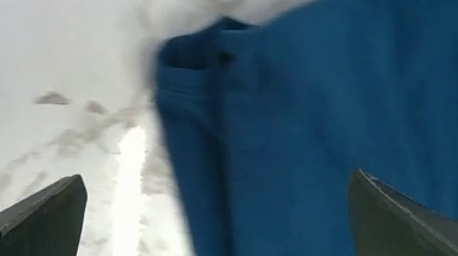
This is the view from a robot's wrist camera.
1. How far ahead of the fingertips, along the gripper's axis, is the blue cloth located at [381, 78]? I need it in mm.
114
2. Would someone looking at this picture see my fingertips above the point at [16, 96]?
no
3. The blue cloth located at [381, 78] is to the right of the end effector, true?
yes
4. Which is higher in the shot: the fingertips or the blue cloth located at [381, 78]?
the blue cloth located at [381, 78]
